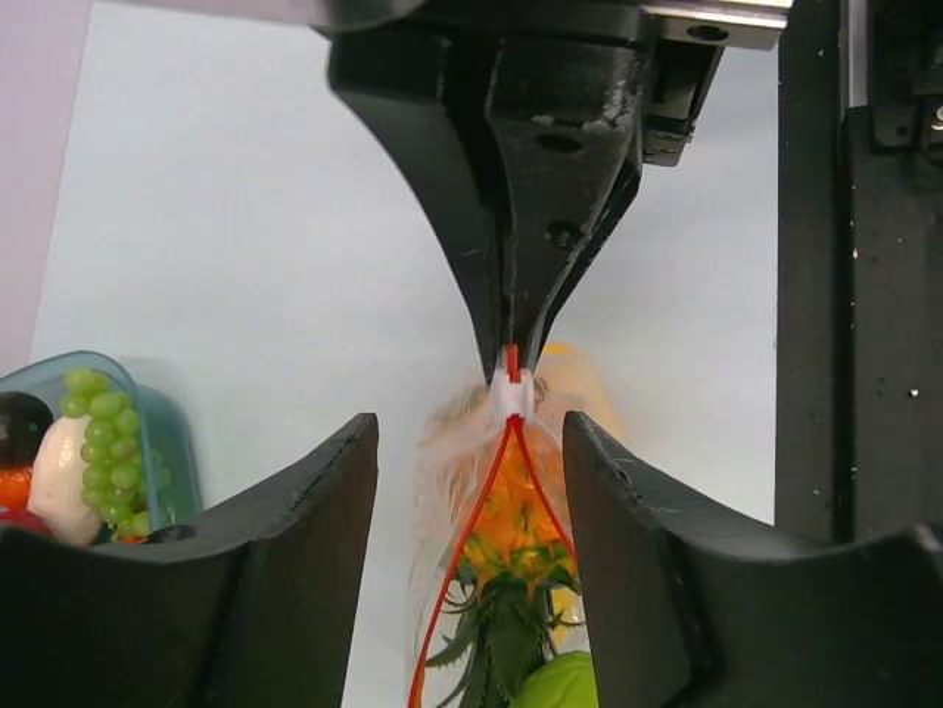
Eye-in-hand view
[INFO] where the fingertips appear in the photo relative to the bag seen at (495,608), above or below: above
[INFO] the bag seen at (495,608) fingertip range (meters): 0.145
